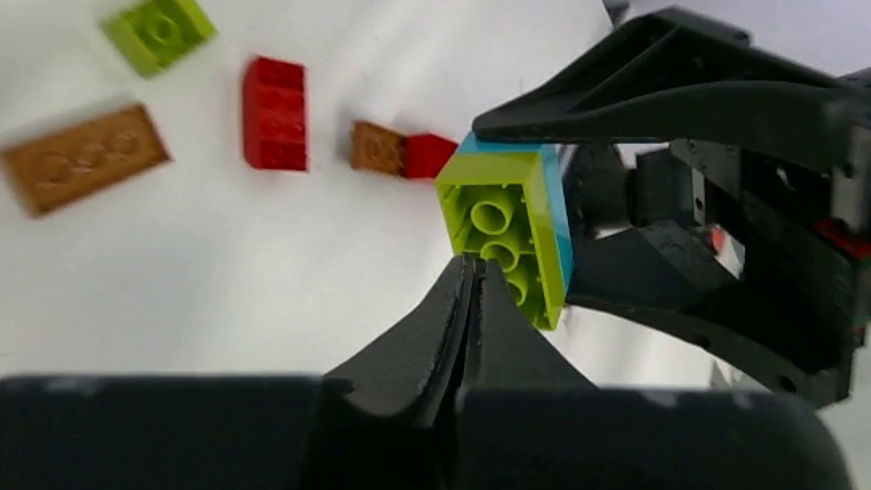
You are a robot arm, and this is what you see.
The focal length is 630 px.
[request] teleop here, will the lime brick fit between the pads at 9.9 cm open?
[reply] Yes.
[request] Kindly provide the distance between the lime brick @ (160, 24) and the orange-brown plate @ (82, 157). (Unit: cm) Roughly is fine. Leave out the unit.
[reply] 7
[request] From the camera, how far is the lime brick (cm)? Roughly is fine. Leave out the unit.
[reply] 30
